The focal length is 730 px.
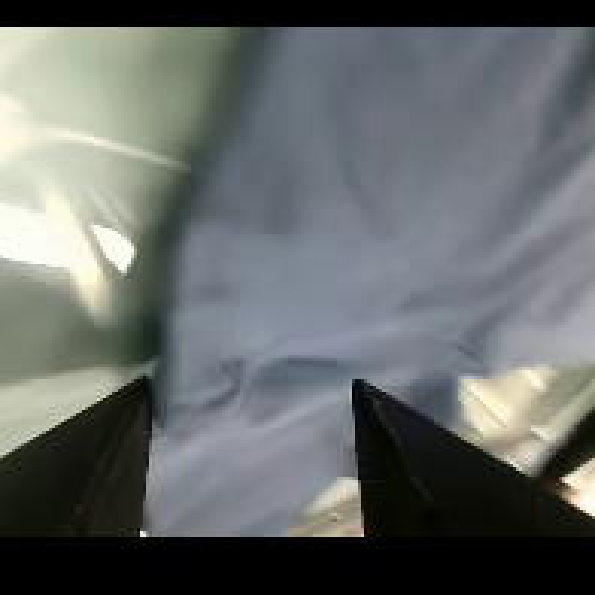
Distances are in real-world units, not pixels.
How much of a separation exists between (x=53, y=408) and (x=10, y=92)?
0.083 metres

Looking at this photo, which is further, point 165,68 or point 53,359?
point 53,359

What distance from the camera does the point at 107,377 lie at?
0.170 metres

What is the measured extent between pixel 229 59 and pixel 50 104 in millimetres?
32

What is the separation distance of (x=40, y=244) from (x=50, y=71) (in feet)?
0.112

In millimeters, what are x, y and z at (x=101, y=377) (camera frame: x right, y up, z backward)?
(-46, -19, -169)

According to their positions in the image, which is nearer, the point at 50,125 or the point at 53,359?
the point at 50,125

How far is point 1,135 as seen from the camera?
4.28 inches

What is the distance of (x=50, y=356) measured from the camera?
15.2 centimetres

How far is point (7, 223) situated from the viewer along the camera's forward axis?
0.397 feet

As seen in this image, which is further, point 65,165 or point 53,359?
point 53,359

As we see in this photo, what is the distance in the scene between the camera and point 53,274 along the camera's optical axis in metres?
0.136

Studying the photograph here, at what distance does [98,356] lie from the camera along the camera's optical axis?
0.162 m

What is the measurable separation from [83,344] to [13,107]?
62 mm

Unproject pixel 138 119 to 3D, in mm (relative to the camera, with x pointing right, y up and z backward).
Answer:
(-27, 30, -123)

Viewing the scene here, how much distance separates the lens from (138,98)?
0.120m

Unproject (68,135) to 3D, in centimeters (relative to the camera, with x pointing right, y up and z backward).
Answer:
(-3.7, 2.6, -11.6)

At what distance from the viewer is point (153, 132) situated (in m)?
0.126

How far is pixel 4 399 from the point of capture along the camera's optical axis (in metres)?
0.152

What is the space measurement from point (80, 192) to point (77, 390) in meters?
0.058

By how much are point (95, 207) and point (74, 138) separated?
0.016 m
